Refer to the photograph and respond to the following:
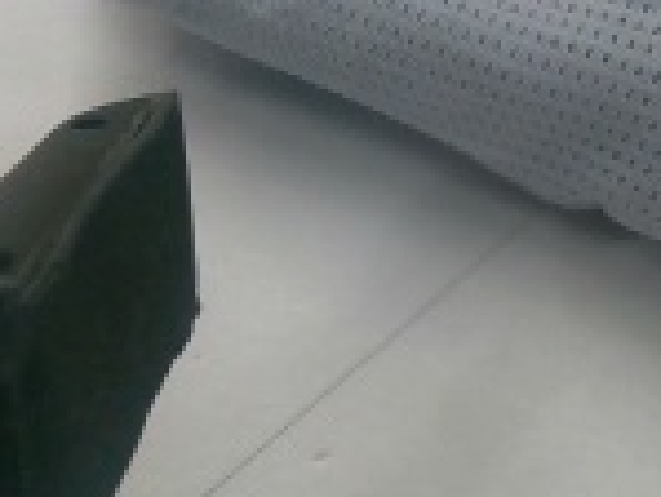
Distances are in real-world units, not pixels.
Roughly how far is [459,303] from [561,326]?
0.85 inches

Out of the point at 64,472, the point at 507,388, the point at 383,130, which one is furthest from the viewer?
the point at 383,130

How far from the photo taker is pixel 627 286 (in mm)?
200

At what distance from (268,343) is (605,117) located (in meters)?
0.08

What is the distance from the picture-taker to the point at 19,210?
0.287 feet

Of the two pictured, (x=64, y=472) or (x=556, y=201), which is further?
(x=556, y=201)

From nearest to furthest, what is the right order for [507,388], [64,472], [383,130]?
[64,472] → [507,388] → [383,130]

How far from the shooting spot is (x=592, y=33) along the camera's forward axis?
17.7 cm

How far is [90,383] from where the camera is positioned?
88 mm

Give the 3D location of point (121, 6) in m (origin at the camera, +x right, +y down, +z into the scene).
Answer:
(-0.047, -0.056, 0.232)

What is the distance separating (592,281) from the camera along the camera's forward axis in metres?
0.20

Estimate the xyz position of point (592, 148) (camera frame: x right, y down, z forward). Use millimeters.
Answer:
(52, -20, 185)

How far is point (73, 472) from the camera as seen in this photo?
0.09 meters

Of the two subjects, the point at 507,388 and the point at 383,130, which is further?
the point at 383,130

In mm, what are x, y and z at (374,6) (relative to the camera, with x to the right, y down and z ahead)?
(9, -47, 187)

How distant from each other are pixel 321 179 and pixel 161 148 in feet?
0.35

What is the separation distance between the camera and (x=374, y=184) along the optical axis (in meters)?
0.21

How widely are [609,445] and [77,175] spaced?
125 mm

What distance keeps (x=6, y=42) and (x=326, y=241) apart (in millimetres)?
86

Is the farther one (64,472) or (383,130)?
(383,130)

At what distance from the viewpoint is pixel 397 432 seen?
0.588ft

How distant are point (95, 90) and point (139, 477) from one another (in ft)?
0.29

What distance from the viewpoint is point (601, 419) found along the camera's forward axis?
0.600ft
